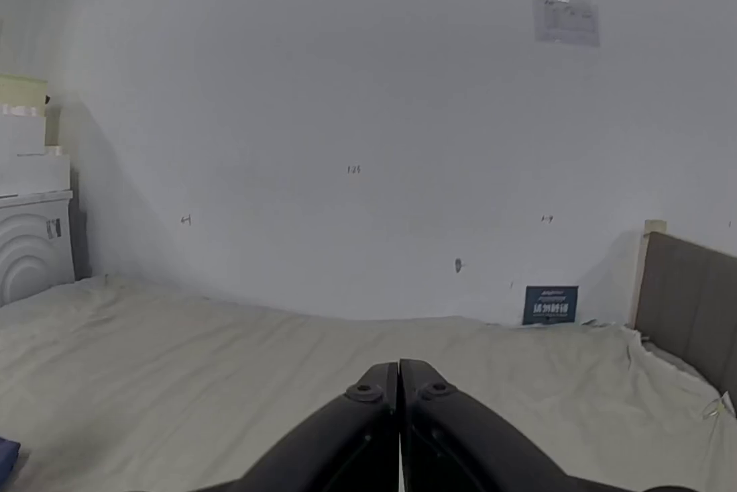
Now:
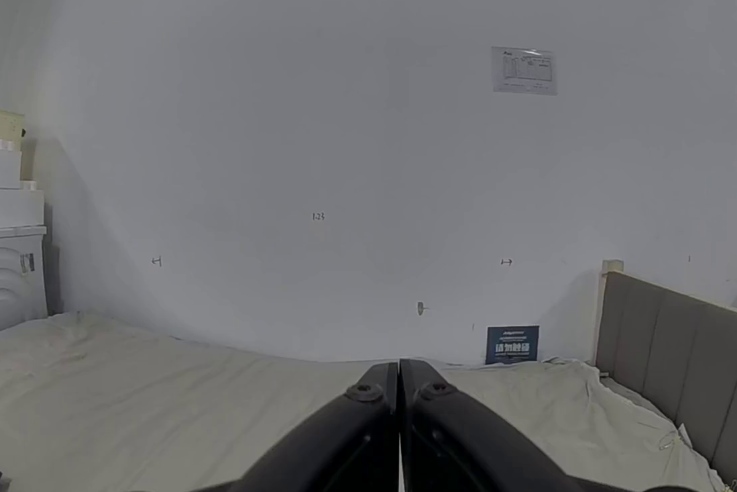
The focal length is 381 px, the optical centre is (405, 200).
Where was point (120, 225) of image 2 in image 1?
[148, 186]
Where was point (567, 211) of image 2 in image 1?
[610, 168]
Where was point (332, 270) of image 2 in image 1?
[367, 226]
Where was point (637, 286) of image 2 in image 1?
[682, 247]
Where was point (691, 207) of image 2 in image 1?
[732, 171]
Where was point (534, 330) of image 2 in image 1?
[573, 291]
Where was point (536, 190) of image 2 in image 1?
[579, 145]
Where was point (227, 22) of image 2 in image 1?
out of view
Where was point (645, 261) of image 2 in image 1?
[686, 224]
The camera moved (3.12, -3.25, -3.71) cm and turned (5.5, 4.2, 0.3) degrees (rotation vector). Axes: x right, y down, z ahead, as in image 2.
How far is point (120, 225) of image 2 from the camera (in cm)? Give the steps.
Match in image 1: (148, 186)
Lens distortion: too large to triangulate
Depth ~ 121.0 cm
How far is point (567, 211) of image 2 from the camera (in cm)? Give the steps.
Match in image 1: (610, 168)
Lens distortion: too large to triangulate
Depth ~ 117.7 cm
